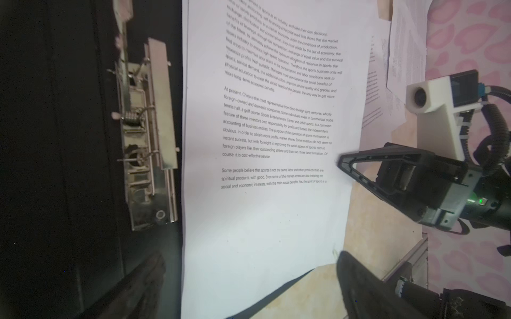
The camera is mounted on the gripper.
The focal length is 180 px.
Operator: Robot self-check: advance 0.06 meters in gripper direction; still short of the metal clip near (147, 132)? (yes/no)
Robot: No.
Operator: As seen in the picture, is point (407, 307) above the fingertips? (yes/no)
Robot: No.
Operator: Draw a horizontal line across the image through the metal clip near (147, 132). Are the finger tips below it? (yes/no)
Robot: Yes.
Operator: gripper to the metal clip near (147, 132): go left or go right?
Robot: Left.
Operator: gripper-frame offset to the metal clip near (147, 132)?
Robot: Left 0.062 meters, up 0.052 meters and forward 0.047 meters.
